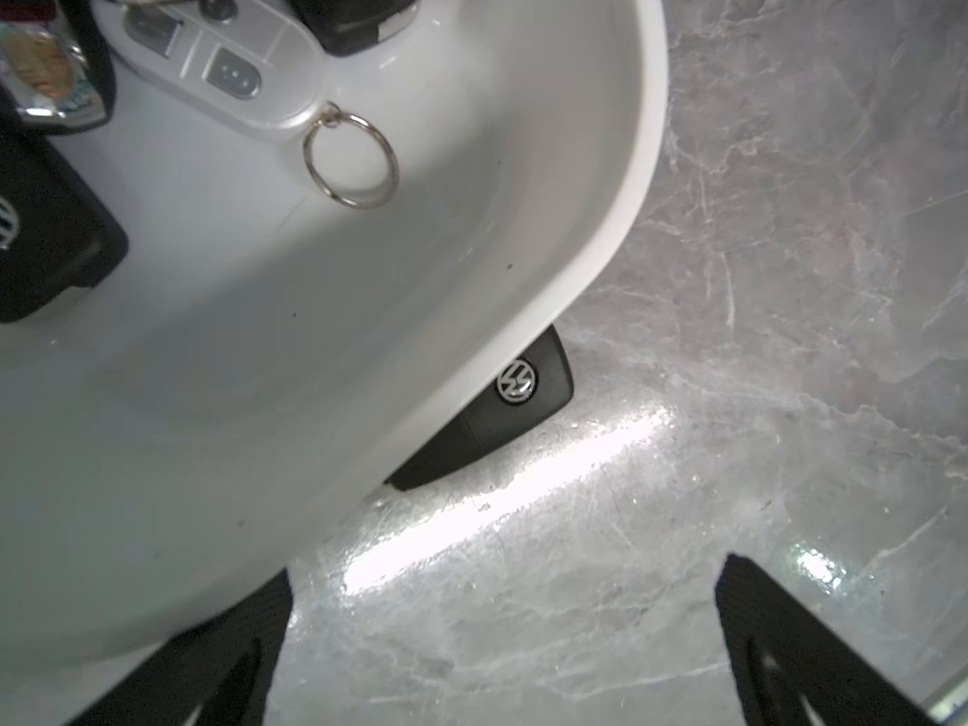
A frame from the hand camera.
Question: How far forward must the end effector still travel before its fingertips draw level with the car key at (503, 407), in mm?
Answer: 47

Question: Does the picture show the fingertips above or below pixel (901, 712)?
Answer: above

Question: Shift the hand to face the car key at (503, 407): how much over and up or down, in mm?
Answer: 3 left, 7 up

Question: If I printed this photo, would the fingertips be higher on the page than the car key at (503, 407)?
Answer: no

